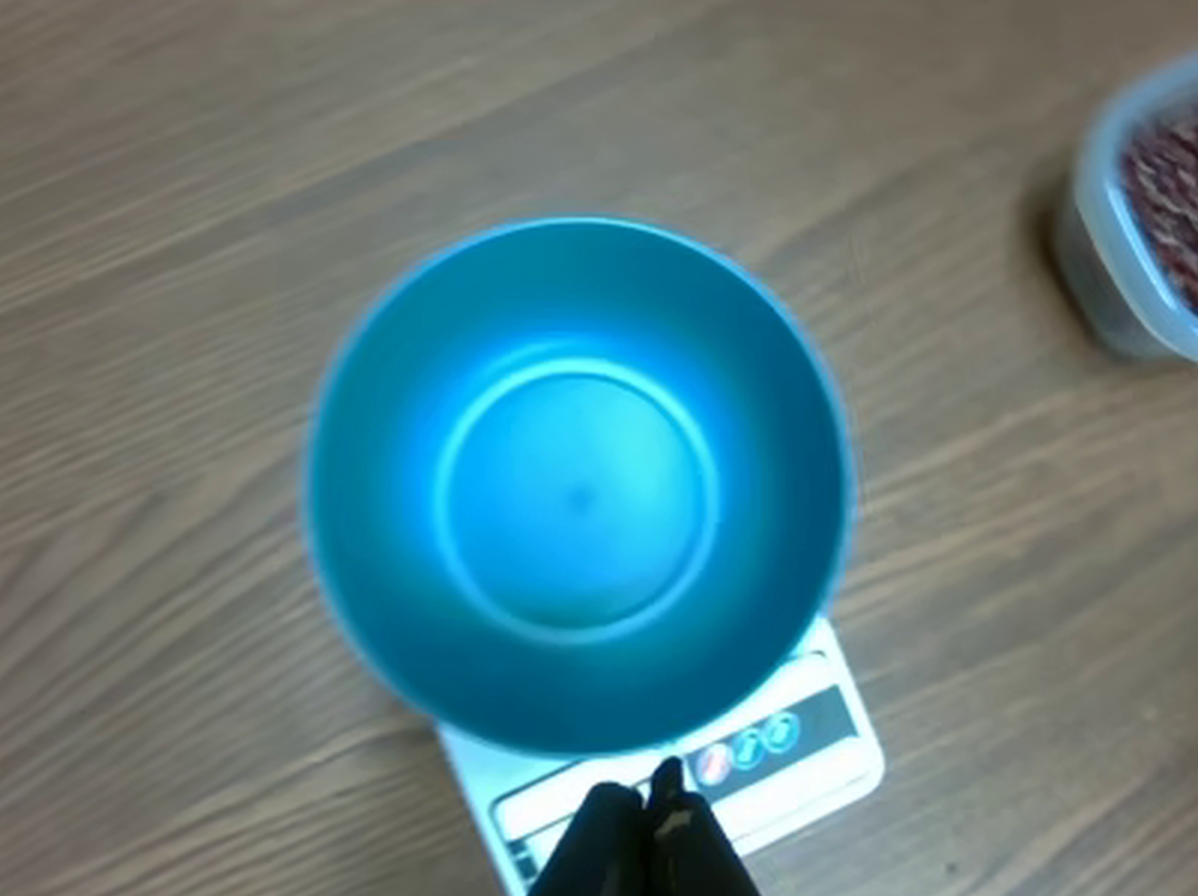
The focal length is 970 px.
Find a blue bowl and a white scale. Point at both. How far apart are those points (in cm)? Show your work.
Blue bowl: pixel (578, 503), depth ≈ 36.6 cm
White scale: pixel (784, 760), depth ≈ 38.0 cm
Difference in the image plane ≈ 12.8 cm
Depth difference = 38.0 − 36.6 = 1.4 cm
Total distance = √(difference in the image plane² + depth difference²) = √(12.8² + 1.4²) = 12.9 cm
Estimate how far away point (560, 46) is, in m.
0.42
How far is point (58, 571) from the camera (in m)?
0.37
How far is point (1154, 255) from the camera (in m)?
0.40
